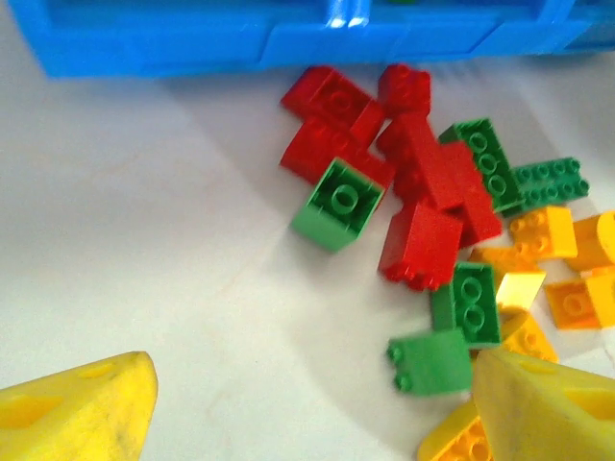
Query: To bring the green lego located at (338, 210) into the middle of the view after focusing on the green brick located at (464, 304), should I tell the operator to pan right or left?
Result: left
Query: If the arm carries something sideways from the red studded plastic brick located at (323, 93) to the green brick located at (464, 304), which direction does it move across the picture, right or left?
Result: right
